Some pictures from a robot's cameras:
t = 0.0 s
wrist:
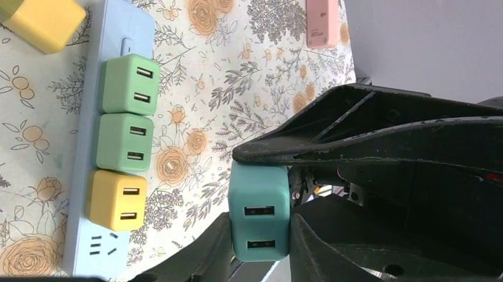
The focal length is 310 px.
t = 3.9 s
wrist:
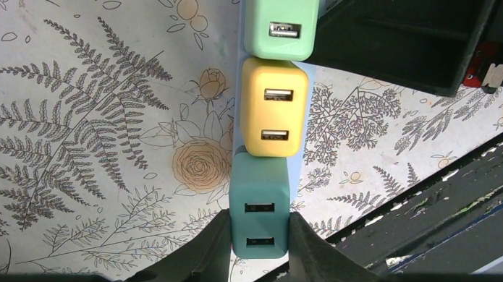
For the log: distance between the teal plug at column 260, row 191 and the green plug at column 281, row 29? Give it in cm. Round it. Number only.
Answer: 6
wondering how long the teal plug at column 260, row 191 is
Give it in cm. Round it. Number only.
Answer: 5
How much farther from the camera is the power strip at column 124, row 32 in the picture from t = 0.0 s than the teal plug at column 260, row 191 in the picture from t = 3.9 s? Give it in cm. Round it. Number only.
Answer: 12
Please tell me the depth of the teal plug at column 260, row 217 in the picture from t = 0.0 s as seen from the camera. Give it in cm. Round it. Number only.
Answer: 13
